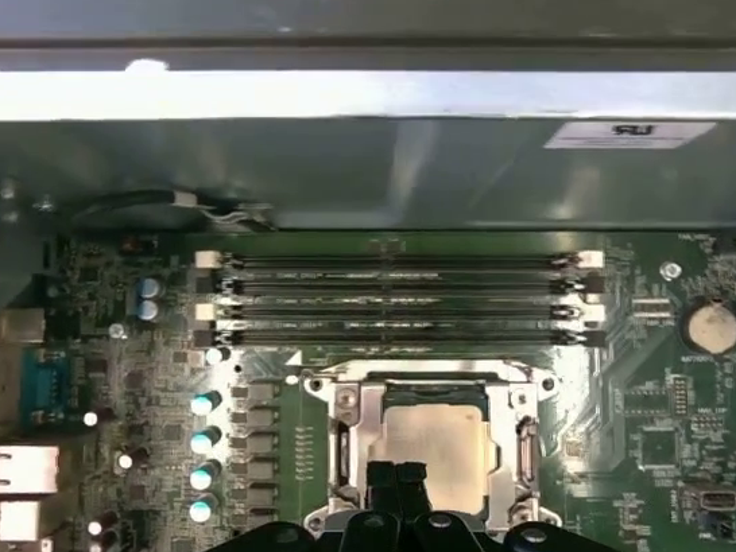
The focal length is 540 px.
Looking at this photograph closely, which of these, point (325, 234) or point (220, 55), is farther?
point (325, 234)

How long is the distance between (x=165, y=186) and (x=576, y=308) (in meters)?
0.157

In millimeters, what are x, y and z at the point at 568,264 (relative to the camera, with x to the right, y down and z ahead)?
(79, -5, 213)

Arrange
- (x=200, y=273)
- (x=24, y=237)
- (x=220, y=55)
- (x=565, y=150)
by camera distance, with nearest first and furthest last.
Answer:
(x=220, y=55) < (x=565, y=150) < (x=24, y=237) < (x=200, y=273)

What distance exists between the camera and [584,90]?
0.073 meters

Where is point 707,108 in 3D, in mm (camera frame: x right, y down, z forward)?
(47, -23, 74)

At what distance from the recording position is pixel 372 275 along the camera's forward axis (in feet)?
0.719

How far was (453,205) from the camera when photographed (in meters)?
0.179

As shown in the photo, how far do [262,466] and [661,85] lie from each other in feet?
0.614

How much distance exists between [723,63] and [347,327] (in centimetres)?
16.3

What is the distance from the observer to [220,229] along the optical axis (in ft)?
0.713

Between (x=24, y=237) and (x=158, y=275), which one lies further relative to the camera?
(x=158, y=275)

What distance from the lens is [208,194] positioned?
17.4 cm

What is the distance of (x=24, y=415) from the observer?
0.667 ft

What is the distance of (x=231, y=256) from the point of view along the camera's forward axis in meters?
0.212

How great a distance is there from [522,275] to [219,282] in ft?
0.397

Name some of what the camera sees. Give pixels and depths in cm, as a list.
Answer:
- green motherboard (632, 395): 21.8 cm
- small square silver-beige cpu (441, 451): 20.8 cm

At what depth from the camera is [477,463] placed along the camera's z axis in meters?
0.208
